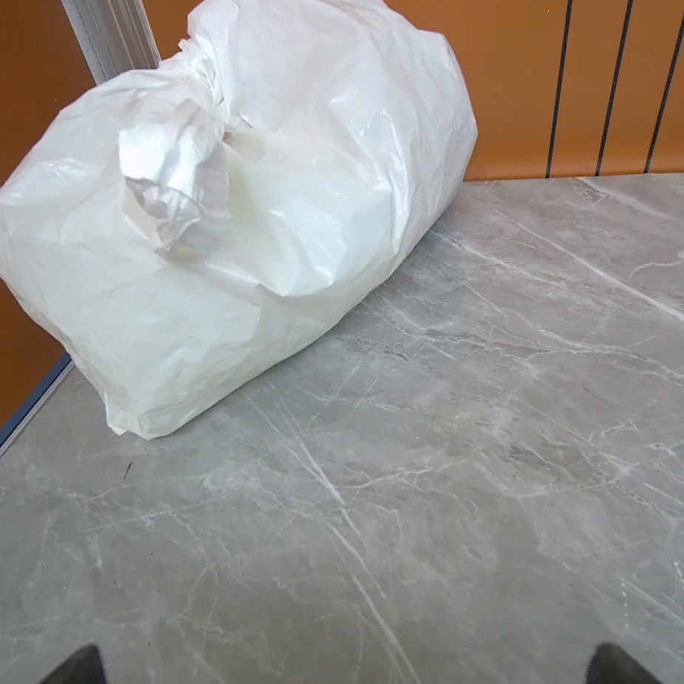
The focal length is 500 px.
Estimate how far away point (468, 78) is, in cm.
38.1
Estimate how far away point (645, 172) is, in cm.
39.6
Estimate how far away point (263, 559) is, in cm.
19.7
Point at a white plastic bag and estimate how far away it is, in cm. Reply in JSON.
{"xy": [309, 189], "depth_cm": 21.0}
